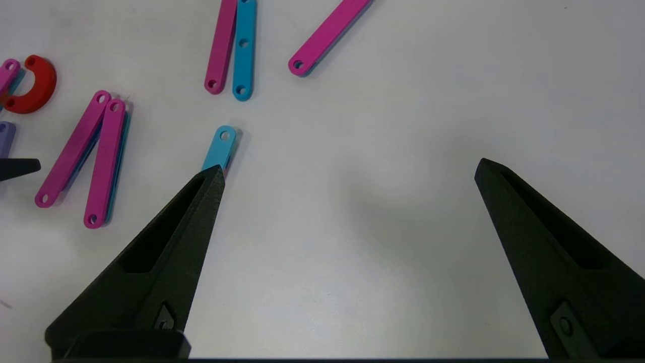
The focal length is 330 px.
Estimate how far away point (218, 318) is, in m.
0.279
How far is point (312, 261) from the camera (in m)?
0.277
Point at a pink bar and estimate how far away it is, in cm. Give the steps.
Position in the image: (81, 136)
Endpoints: (40, 207), (107, 92)
Span in pixels = √((107 - 40)² + (207 - 92)²) = 133 px
Real span ≈ 12.9 cm
Depth = focal length × real span / span in pixels = 330 × 12.9 / 133 = 32.0 cm
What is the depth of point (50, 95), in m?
0.353
